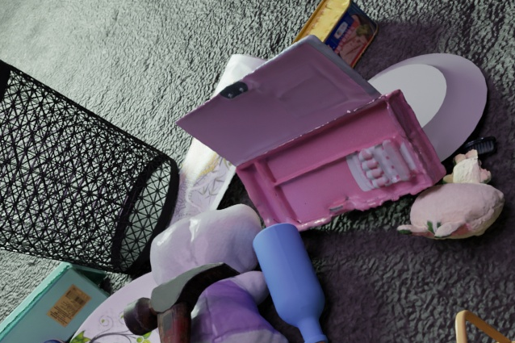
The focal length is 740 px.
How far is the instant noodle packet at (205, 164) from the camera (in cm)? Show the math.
Edges: (247, 55), (173, 223)
True size: about 23.1 cm
Size in pixels = sqrt((247 - 173)^2 + (223 - 55)^2) = 184 px
Distance = focal length * true size / size in pixels = 740 * 23.1 / 184 = 92.9 cm
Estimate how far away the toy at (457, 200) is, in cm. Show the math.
Edges: (477, 151), (399, 232)
True size: about 9.6 cm
Size in pixels = sqrt((477 - 399)^2 + (232 - 151)^2) = 112 px
Distance = focal length * true size / size in pixels = 740 * 9.6 / 112 = 63.4 cm
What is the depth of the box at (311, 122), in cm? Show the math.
Edges: (246, 189), (401, 91)
True size: about 17.3 cm
Size in pixels = sqrt((401 - 246)^2 + (189 - 91)^2) = 183 px
Distance = focal length * true size / size in pixels = 740 * 17.3 / 183 = 70.0 cm
